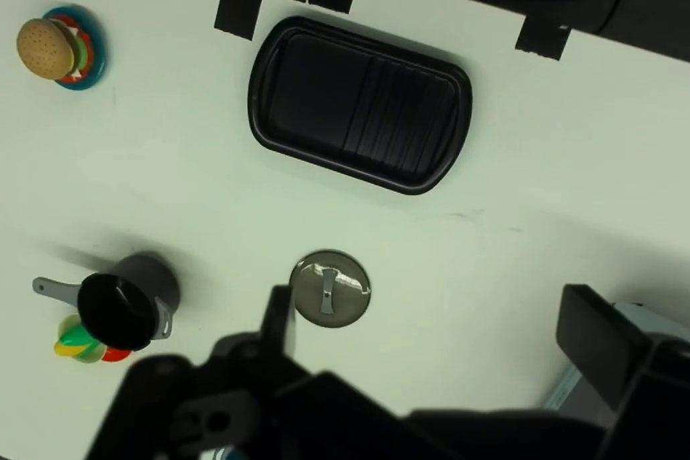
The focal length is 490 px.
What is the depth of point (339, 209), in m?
0.63
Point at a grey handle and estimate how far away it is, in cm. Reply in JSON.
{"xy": [61, 291], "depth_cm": 66.4}
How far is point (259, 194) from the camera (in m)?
0.64
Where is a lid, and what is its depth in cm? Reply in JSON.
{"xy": [330, 282], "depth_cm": 65.9}
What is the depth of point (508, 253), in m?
0.61
